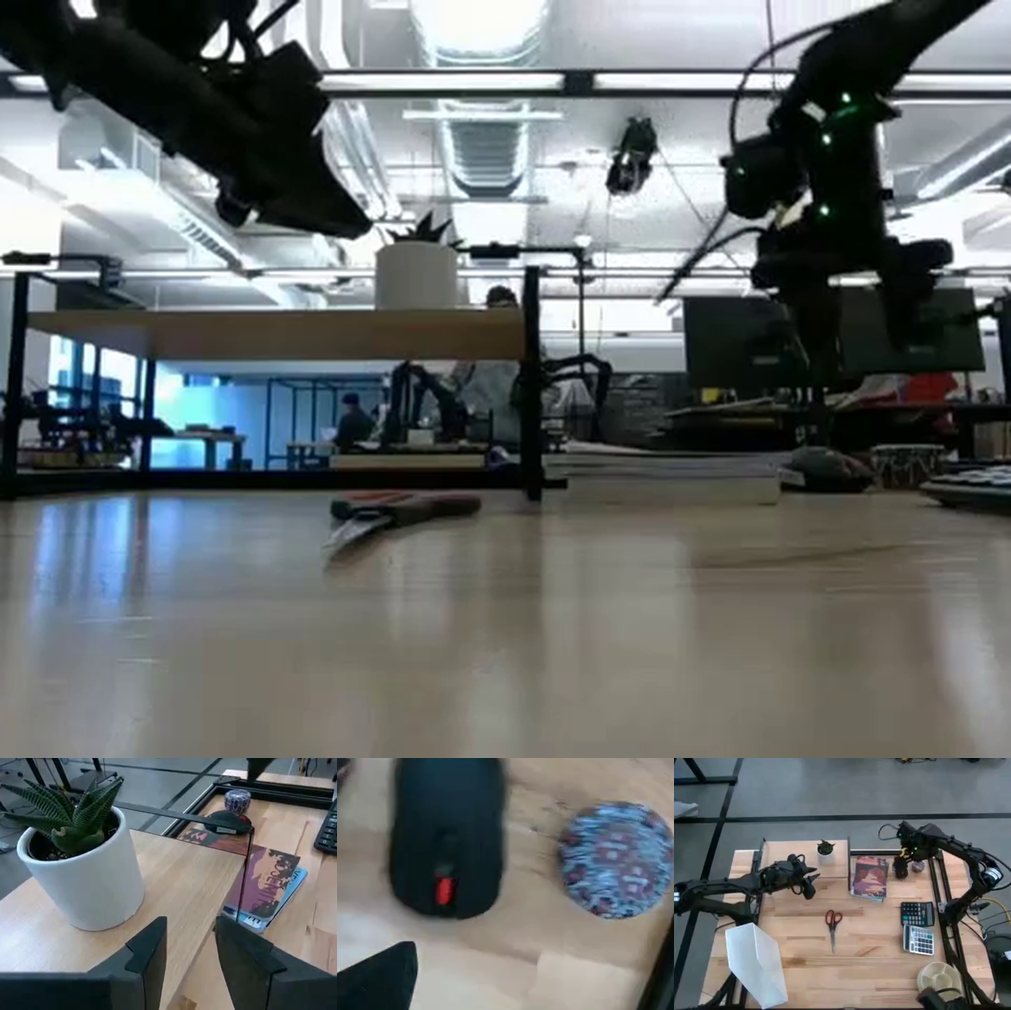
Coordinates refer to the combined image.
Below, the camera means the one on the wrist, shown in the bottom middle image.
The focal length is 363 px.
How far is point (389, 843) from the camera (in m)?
0.184
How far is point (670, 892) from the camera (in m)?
0.241
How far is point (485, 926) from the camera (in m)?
0.226
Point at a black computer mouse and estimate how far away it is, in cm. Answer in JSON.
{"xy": [446, 817], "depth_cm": 17.5}
